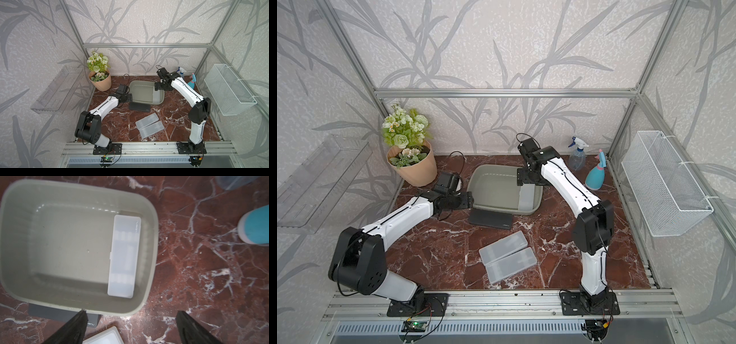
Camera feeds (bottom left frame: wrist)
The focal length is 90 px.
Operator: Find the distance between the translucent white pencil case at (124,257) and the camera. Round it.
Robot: 24 cm
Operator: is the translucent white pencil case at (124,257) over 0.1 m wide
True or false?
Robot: false
